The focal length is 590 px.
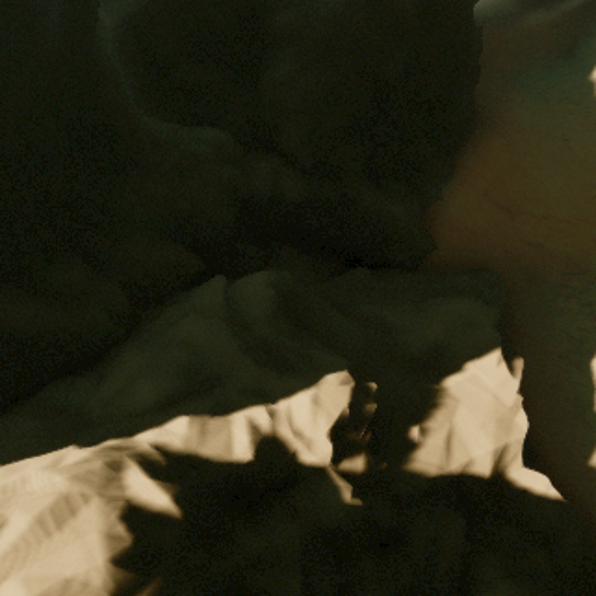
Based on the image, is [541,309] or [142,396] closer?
[142,396]

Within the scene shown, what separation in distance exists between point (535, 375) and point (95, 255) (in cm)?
1376

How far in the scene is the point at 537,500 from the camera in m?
13.8

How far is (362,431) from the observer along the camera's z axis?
12.8 metres

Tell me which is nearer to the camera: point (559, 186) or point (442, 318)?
point (442, 318)

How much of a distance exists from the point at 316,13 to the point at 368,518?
18.1 m

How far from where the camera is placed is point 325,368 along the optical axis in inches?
531

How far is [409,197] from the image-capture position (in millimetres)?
23159

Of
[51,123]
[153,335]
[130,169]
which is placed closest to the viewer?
[153,335]

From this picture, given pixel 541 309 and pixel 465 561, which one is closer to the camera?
pixel 465 561

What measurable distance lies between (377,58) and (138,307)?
12.8 metres

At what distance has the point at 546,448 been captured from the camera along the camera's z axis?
16180 mm

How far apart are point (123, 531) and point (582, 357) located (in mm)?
15167

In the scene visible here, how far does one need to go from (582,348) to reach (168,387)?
520 inches

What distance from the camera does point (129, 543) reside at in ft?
27.1

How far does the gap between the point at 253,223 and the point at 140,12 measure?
1032 centimetres

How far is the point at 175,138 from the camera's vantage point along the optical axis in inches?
839

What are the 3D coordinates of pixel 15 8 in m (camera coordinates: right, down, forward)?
(-7.44, -7.63, 15.20)

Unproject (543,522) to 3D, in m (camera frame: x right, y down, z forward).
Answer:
(5.37, 4.92, 13.38)

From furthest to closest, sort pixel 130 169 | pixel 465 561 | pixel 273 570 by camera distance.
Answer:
pixel 130 169, pixel 465 561, pixel 273 570

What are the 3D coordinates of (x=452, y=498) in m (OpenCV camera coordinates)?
(3.26, 4.25, 12.88)

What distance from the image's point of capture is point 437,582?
11.2 metres

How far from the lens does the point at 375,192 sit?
893 inches
